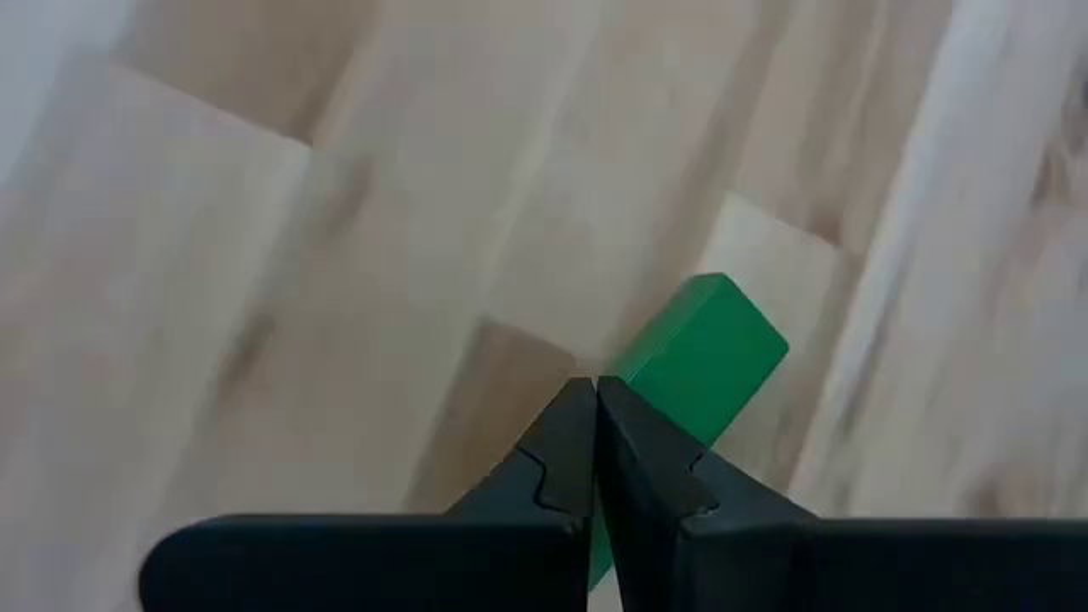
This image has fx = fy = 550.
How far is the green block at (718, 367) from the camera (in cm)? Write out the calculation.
Real size: about 2.5 cm
Endpoints: (658, 316), (752, 395)
Apparent size = sqrt((752 - 658)^2 + (395 - 316)^2) = 123 px
Distance = focal length * real size / apparent size = 550 * 2.5 / 123 = 11.2 cm
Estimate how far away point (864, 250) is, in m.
0.136
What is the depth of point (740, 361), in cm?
11.4
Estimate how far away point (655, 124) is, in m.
0.123
